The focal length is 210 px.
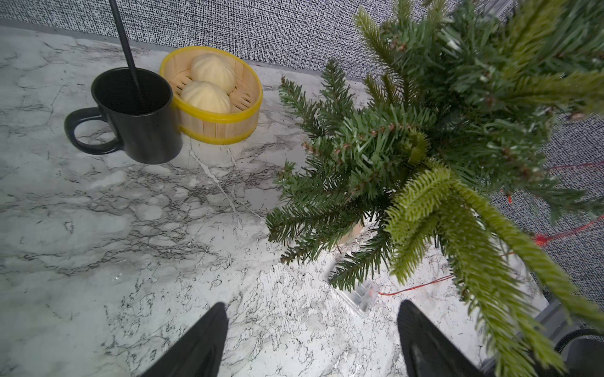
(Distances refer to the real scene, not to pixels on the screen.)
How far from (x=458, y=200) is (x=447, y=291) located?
38.7 cm

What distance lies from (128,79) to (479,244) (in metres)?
0.41

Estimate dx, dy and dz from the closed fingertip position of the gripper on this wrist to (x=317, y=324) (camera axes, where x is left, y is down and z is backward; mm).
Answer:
(-13, 133, -217)

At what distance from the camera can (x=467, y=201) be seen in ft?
0.45

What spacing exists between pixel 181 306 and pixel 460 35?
381mm

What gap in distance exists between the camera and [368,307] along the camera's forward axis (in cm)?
35.2

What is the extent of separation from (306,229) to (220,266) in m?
0.16

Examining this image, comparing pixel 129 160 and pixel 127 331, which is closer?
pixel 127 331

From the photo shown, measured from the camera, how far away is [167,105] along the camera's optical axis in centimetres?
27.0

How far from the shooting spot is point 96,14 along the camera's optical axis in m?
0.39

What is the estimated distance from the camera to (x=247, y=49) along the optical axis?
0.52m

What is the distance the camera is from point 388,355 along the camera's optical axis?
331mm

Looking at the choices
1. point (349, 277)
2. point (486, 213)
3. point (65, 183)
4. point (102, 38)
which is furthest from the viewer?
point (102, 38)

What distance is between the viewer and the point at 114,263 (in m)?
0.26

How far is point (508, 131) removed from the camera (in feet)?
0.43

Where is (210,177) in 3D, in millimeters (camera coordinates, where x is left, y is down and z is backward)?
(163, -22, -349)

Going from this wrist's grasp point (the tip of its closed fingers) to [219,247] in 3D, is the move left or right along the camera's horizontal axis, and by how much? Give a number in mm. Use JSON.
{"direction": "left", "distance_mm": 131}

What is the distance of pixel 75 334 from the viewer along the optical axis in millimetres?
221

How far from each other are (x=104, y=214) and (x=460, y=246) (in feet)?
1.27

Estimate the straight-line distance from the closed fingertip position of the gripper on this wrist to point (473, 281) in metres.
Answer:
0.09

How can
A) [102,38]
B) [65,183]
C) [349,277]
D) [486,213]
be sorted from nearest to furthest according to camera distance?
[486,213], [349,277], [65,183], [102,38]

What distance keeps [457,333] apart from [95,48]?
32.31 inches

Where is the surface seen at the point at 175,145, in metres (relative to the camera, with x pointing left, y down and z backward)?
(0.205, -0.067, -0.323)

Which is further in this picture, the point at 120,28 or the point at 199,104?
the point at 199,104

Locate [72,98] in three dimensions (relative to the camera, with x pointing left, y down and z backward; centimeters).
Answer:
(36.1, -13.4, -32.2)

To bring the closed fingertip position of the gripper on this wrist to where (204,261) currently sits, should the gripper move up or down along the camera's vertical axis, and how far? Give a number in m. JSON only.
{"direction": "down", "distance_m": 0.040}
